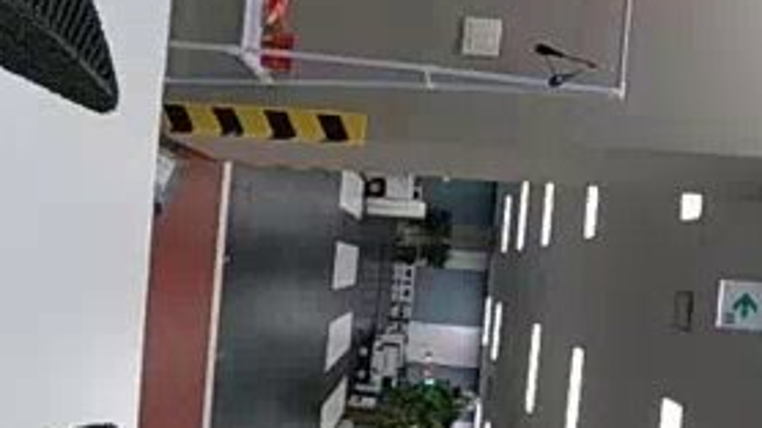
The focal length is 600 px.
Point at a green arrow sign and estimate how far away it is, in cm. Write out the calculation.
Location: (744, 305)
Opposite edges: (744, 331), (748, 282)
Span in the image = √((748 − 744)² + (331 − 282)²) = 49 px
Real span ≈ 23.0 cm
Distance = focal length × real span / span in the image = 600 × 23.0 / 49 = 281.6 cm
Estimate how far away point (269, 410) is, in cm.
457.3
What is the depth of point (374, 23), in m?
2.03
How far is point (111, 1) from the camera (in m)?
0.43
